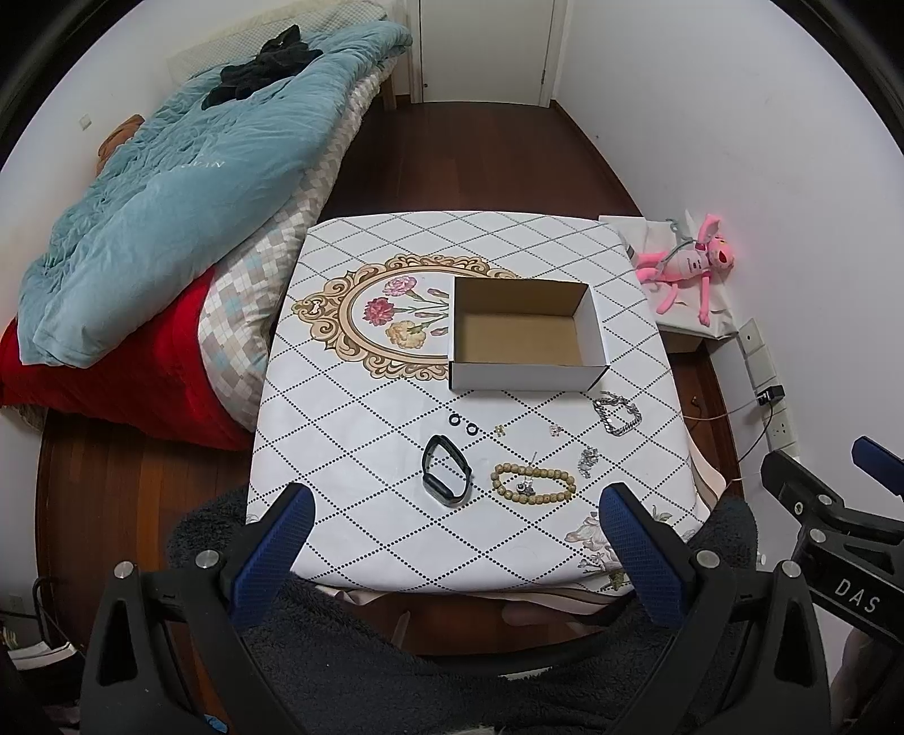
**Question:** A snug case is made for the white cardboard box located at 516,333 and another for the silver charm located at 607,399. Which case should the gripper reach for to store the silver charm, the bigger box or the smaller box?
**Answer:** The smaller box.

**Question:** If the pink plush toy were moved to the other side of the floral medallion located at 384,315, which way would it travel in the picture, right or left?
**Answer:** Left.

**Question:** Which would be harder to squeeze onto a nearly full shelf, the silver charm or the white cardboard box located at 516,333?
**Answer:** The white cardboard box.

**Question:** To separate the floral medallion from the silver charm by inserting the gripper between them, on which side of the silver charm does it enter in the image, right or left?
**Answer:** Left.

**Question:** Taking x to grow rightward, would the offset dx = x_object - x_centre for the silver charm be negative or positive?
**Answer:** Positive.

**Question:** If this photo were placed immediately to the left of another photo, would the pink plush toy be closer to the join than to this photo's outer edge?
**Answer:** Yes.

